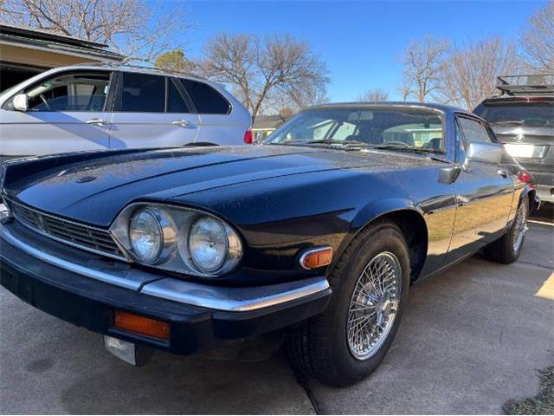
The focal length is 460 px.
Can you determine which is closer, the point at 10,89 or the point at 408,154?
the point at 408,154

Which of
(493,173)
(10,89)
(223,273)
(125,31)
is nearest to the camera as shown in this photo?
(223,273)

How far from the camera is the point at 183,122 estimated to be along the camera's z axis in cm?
581

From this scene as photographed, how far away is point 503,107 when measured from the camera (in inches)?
258

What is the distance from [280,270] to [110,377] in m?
1.07

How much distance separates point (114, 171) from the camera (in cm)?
223

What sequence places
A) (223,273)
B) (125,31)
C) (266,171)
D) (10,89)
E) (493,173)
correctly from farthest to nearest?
(125,31)
(10,89)
(493,173)
(266,171)
(223,273)

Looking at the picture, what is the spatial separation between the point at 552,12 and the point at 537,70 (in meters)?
2.30

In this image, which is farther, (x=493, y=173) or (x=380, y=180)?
(x=493, y=173)

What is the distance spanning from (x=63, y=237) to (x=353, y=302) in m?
1.32

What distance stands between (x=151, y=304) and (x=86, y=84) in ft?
15.2

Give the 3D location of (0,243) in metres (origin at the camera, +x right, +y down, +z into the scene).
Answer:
(-1.29, 0.17, 2.12)

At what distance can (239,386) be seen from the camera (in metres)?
2.10

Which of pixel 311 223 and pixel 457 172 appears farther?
pixel 457 172

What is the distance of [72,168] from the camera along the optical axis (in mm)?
2408

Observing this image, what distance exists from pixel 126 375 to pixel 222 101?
469cm

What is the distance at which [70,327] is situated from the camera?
2.59 metres

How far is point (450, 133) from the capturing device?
3162 mm

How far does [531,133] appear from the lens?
605cm

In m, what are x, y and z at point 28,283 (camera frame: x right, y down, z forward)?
(-0.99, 0.30, 1.82)

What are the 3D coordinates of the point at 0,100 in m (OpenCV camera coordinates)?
(-2.89, -1.13, 4.77)

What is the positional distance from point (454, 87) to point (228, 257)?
2757 centimetres

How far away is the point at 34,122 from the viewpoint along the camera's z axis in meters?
4.89
